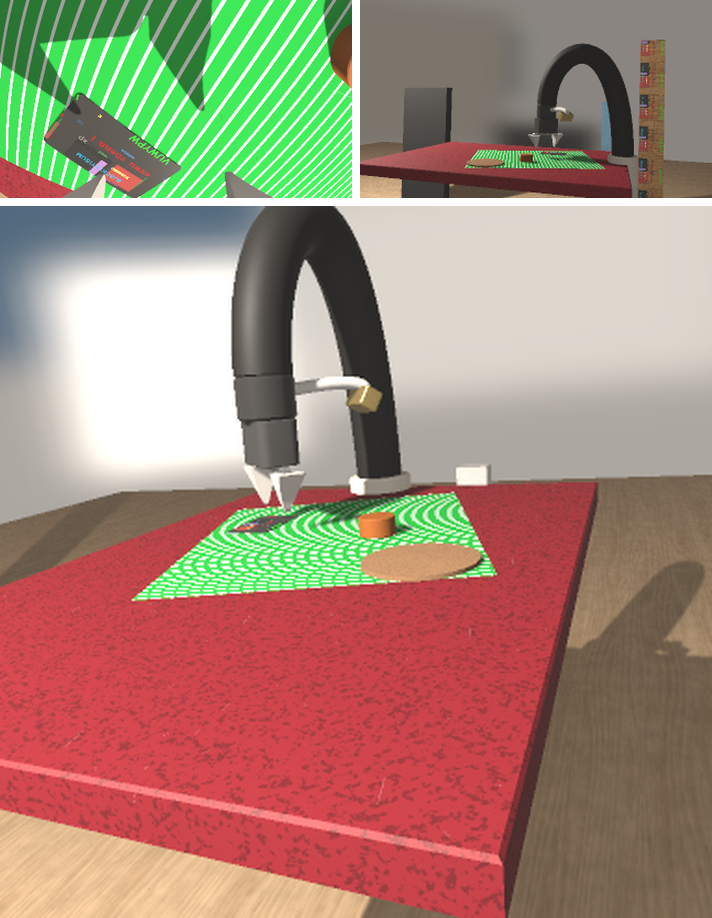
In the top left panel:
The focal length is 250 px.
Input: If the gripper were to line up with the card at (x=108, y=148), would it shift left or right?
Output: left
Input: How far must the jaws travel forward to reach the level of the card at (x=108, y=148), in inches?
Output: 1.0
